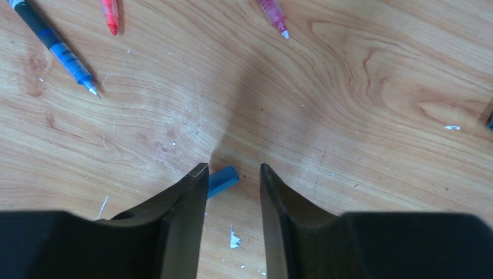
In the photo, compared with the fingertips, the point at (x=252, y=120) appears higher.
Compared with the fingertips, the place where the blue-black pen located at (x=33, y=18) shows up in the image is higher.
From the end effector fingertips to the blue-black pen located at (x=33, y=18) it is 15 cm.
